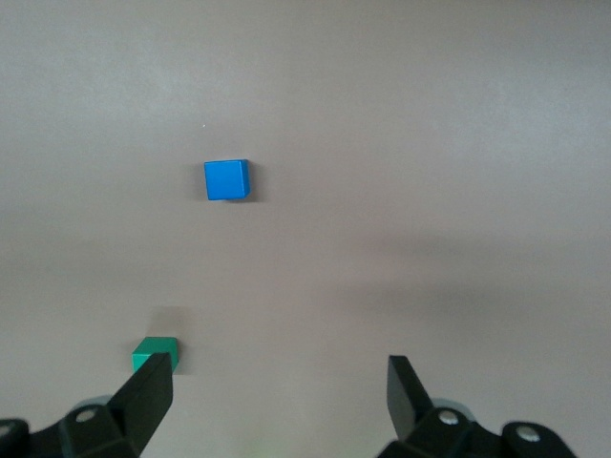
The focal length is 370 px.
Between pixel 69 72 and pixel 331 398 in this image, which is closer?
pixel 69 72

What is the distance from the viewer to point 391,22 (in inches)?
19.20

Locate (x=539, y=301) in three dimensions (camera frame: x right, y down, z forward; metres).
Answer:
(0.364, 0.112, 0.575)

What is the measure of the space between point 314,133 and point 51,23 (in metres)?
0.374

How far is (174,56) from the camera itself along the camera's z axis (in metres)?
0.493

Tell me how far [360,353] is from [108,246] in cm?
41.9

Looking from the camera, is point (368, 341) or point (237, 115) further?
point (368, 341)

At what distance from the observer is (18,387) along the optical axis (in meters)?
0.586

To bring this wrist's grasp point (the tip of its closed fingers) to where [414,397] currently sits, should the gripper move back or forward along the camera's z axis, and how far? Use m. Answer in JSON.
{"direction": "back", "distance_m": 0.048}

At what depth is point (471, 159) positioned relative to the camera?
52.5 cm

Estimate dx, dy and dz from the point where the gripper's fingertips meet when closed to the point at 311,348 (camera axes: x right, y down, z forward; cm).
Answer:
(1.7, 12.7, 41.8)

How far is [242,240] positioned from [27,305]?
1.142 ft

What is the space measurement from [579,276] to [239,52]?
0.604 metres

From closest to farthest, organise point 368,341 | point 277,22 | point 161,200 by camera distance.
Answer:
point 277,22, point 161,200, point 368,341

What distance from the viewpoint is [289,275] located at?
56.0cm

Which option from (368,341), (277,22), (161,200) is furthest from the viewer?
(368,341)

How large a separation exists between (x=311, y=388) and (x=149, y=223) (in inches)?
14.22

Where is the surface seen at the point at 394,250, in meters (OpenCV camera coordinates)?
(0.130, 0.030, 0.556)

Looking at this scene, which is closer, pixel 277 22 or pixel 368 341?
pixel 277 22

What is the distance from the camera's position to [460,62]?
1.628ft

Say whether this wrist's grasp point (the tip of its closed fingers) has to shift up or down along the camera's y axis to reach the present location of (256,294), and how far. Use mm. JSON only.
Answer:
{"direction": "down", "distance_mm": 38}

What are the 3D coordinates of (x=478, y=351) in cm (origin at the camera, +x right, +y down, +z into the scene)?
(27.4, 19.5, 58.9)

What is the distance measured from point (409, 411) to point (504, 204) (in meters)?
0.505

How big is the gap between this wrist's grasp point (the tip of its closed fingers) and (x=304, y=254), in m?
0.391

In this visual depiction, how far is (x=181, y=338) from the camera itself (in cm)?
57.4

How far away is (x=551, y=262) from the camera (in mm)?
562

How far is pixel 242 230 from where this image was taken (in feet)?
1.786
